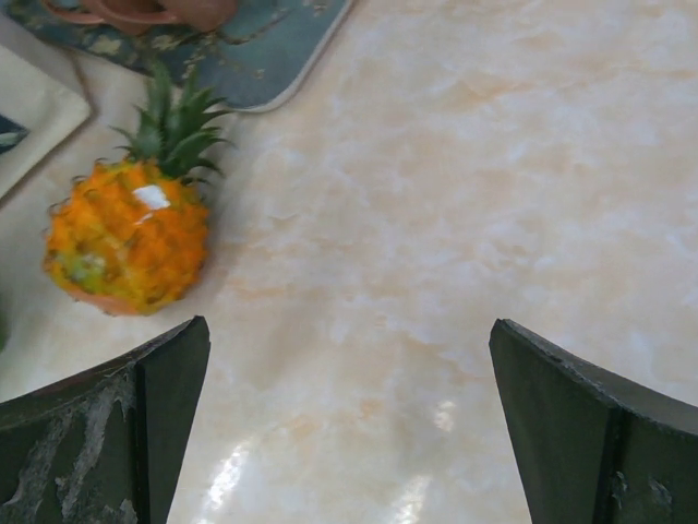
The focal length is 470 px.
The camera's distance to point (552, 27) comes out to 351 mm.
Between point (296, 449) and point (247, 110), the one more in the foreground is point (296, 449).
The camera depth at point (194, 131) is 369 mm.
Of point (537, 33) and point (408, 477), the one farther from the camera is point (537, 33).
